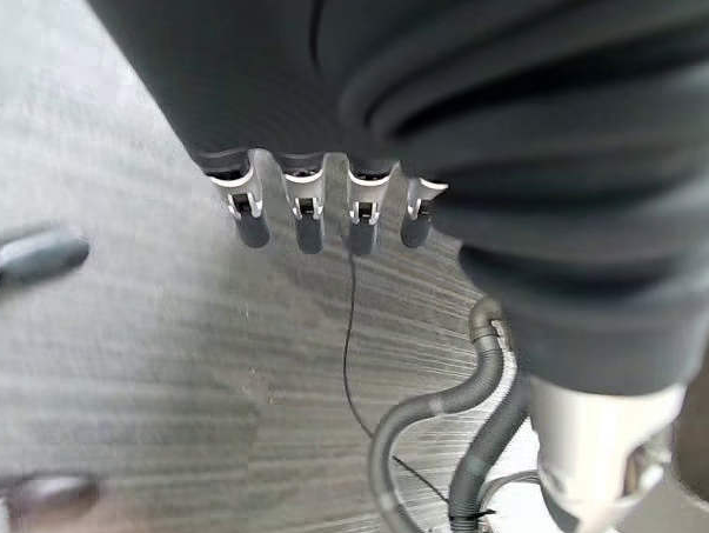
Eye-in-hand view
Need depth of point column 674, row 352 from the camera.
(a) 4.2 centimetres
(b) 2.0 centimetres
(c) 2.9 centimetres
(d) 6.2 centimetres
d

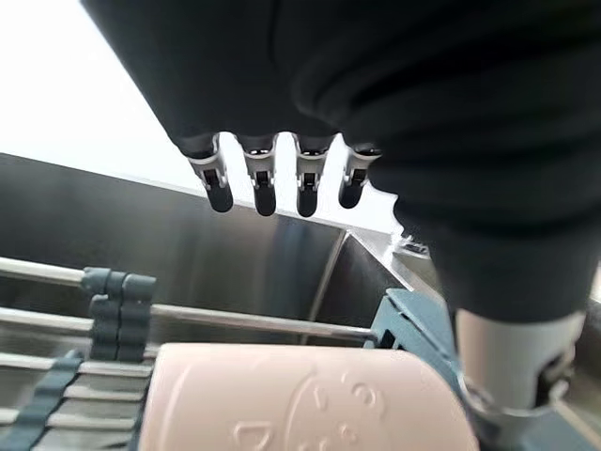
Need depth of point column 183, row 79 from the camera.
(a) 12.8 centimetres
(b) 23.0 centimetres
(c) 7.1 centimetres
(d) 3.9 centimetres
c

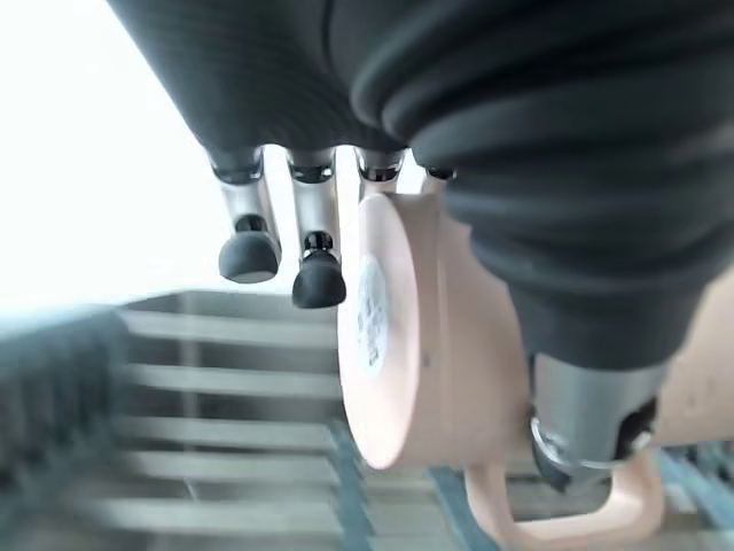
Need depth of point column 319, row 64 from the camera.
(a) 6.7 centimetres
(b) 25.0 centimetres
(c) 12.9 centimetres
a

